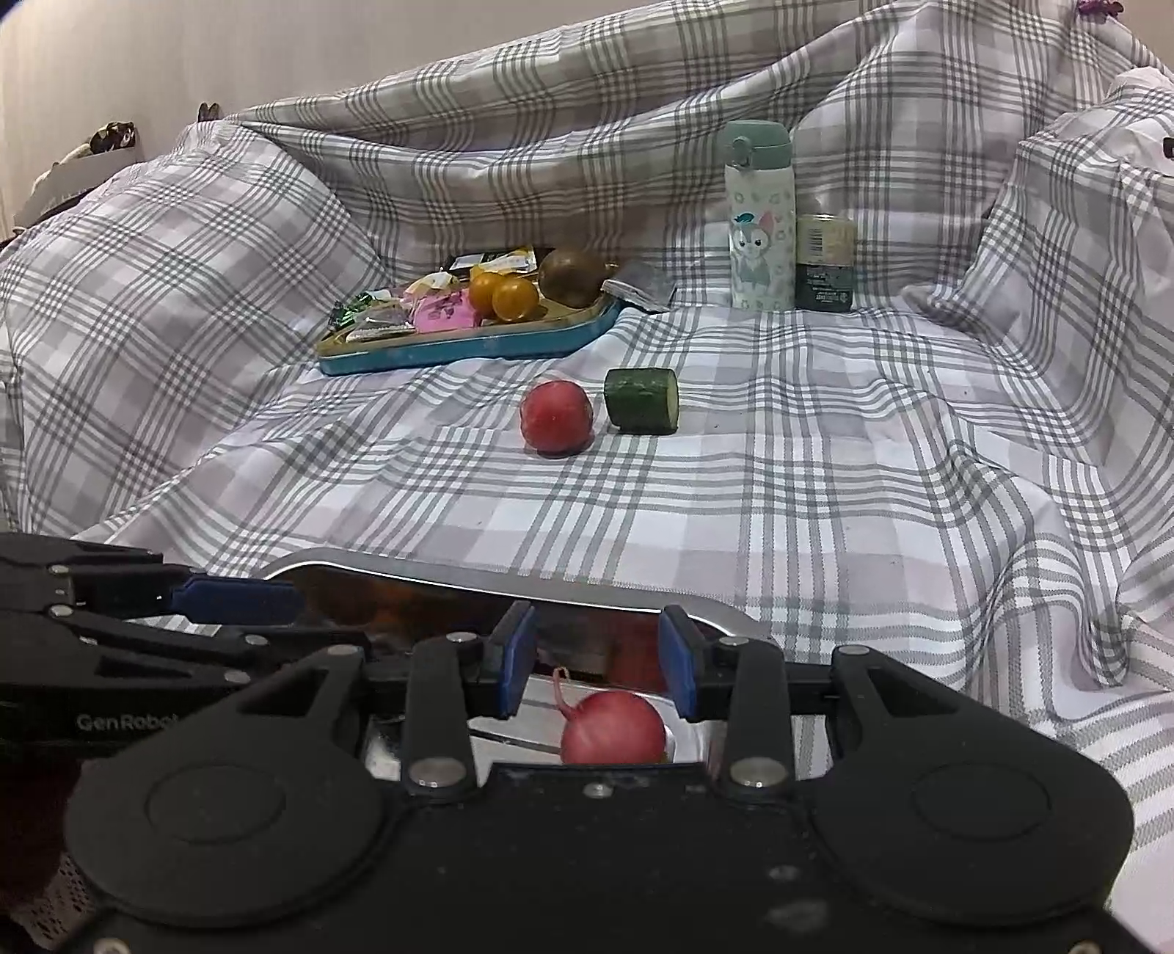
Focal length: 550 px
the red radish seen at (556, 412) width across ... 3.9 centimetres
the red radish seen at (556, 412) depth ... 29.5 centimetres
